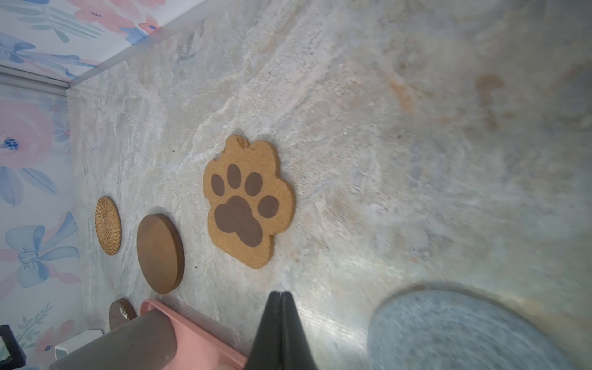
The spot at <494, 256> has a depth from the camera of 5 inches.
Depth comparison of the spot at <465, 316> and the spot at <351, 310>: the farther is the spot at <351, 310>.
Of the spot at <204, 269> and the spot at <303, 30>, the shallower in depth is the spot at <303, 30>.
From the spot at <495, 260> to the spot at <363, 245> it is 3 inches.
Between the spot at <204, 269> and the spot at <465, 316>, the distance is 10 inches.
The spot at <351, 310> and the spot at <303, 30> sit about 9 inches from each other.
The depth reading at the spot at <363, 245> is 6 inches.
